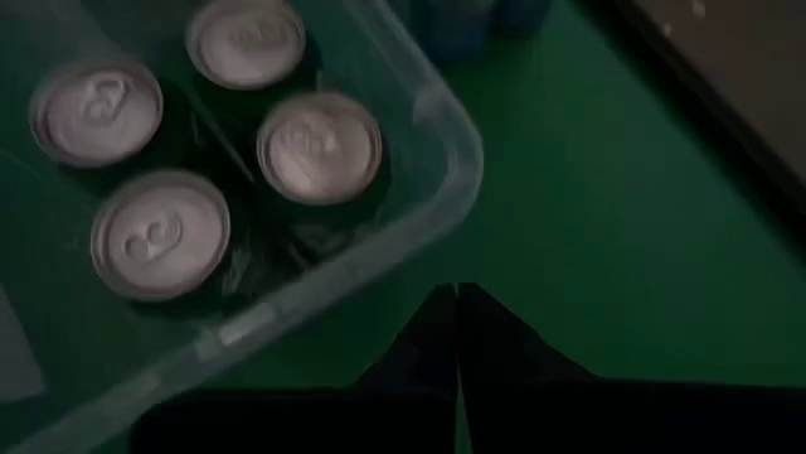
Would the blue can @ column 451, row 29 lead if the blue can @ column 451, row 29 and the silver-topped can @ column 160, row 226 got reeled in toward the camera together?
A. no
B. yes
A. no
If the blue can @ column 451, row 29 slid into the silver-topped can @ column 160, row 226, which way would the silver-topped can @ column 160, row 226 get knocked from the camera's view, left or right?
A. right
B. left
B. left
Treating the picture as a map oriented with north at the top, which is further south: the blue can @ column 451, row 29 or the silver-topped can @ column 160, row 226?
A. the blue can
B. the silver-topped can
B. the silver-topped can
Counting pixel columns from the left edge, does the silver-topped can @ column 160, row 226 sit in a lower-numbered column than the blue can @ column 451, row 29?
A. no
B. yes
B. yes
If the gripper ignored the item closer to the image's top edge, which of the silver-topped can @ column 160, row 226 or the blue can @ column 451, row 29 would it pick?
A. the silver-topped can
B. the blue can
A. the silver-topped can
